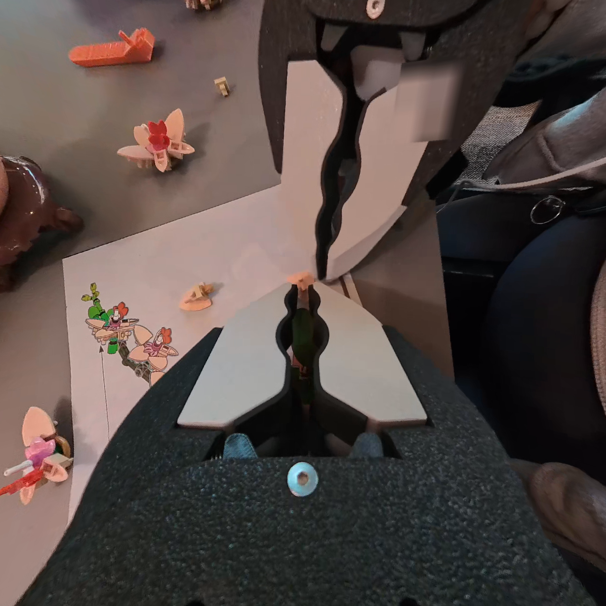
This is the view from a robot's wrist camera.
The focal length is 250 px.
the spot at pixel (66,294) distance from lens ... 16.4 centimetres
viewer distance to the spot at pixel (578,120) ... 21.8 centimetres
measured depth of the spot at pixel (272,324) ... 9.6 centimetres
the spot at pixel (362,151) distance from lens ... 10.3 centimetres
more distant of the spot at pixel (7,150) / the spot at pixel (37,326) ... the spot at pixel (7,150)
the spot at pixel (545,330) depth value ... 18.3 centimetres
